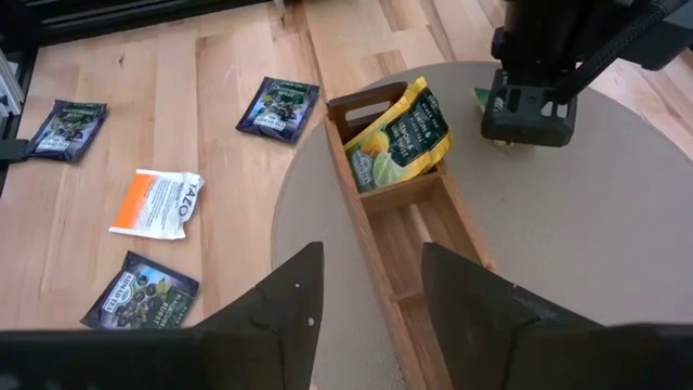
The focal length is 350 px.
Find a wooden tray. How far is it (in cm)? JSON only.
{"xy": [413, 212], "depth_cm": 29.9}
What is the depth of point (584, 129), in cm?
33.2
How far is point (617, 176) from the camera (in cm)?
30.8
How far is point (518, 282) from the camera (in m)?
0.274
